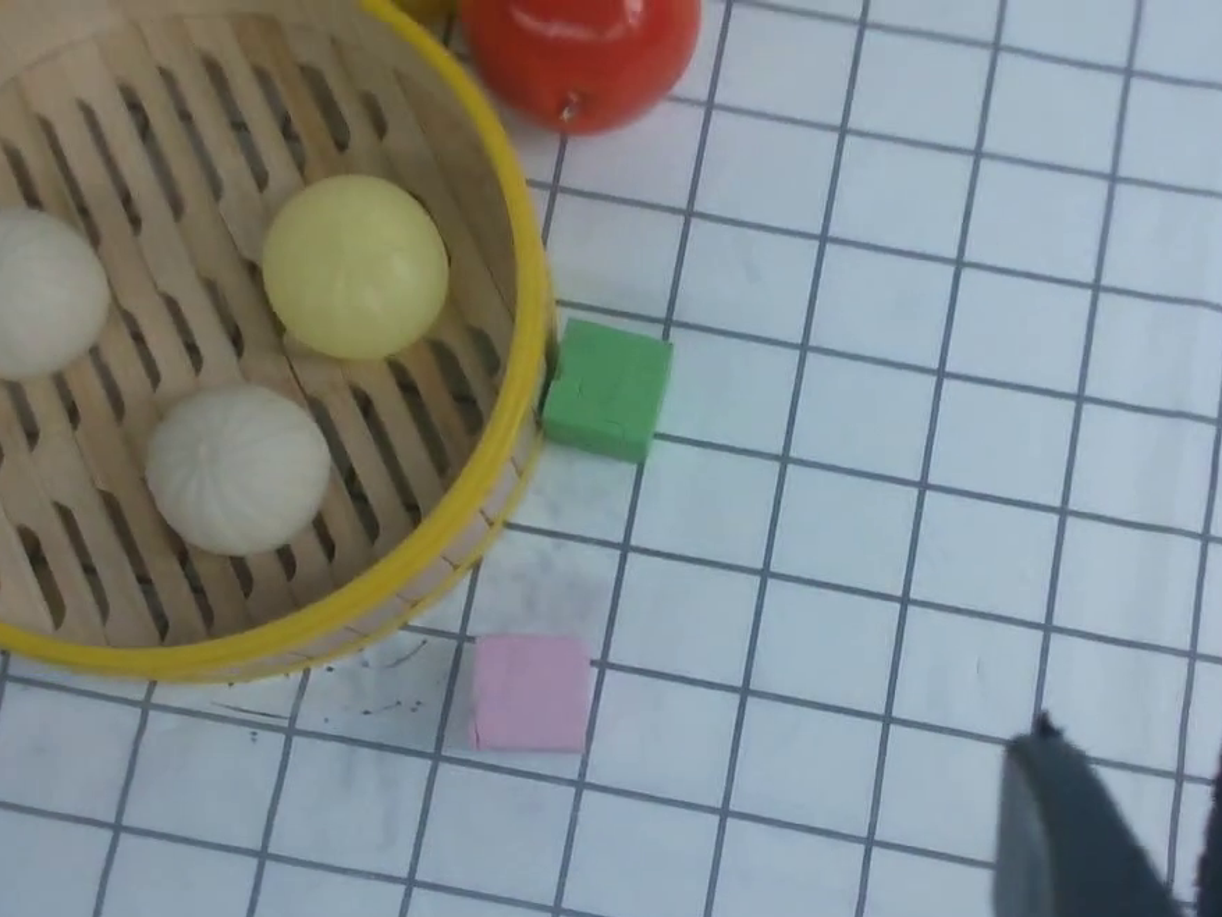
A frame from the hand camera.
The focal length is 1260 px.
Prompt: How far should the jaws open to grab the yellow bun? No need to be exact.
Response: Measured across, the yellow bun comes to 0.06 m.

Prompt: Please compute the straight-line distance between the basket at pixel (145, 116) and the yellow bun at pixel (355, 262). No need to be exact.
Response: In the real scene, the basket at pixel (145, 116) and the yellow bun at pixel (355, 262) are separated by 0.11 m, point to point.

